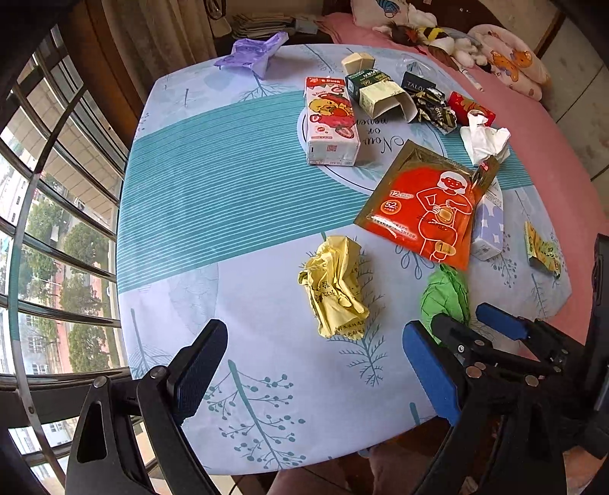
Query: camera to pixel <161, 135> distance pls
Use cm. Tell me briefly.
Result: Somewhere near 23.1 cm.
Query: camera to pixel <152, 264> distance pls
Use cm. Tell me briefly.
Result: Somewhere near 18.4 cm.
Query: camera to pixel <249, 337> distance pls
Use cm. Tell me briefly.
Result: Somewhere near 17.5 cm.
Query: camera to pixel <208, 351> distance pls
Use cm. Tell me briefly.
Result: Somewhere near 8.9 cm.
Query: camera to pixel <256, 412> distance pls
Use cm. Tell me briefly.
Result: Somewhere near 15.7 cm.
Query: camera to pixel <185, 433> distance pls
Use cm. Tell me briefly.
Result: Somewhere near 14.2 cm.
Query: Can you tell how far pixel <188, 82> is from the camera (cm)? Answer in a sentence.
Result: The depth is 27.2 cm.
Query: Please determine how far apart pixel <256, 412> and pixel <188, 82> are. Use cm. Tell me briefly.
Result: Approximately 47.8 cm.
